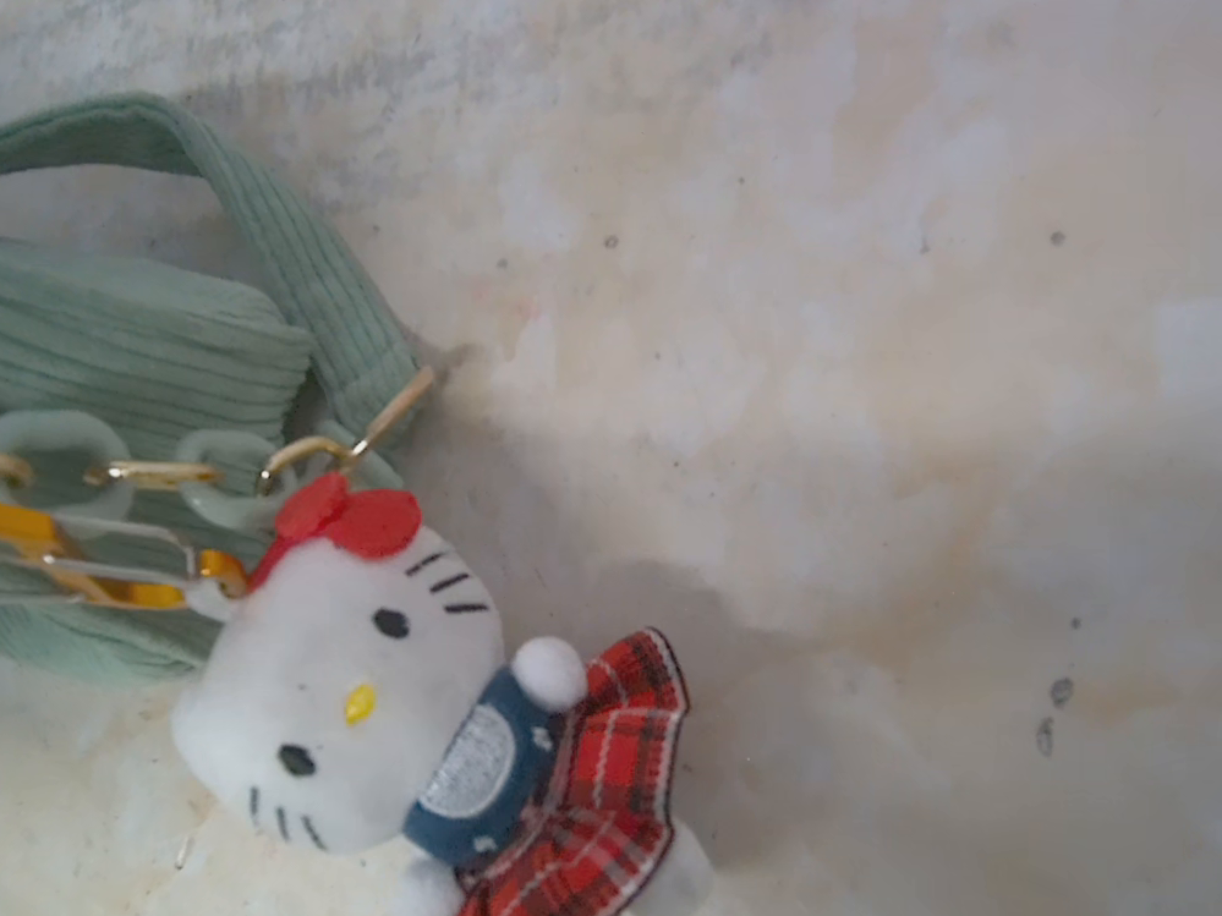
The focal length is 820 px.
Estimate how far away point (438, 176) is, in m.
0.183
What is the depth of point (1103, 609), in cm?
12.5
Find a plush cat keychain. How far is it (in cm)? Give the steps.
Pixel: (357, 722)
Opposite edges: (225, 630), (705, 895)
Size in pixels = √((705 − 225)² + (895 − 630)²) = 548 px
Real size ≈ 8.5 cm
Distance from the camera = focal length × real size ÷ size in pixels = 820 × 8.5 ÷ 548 = 12.7 cm
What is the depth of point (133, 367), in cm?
14.9
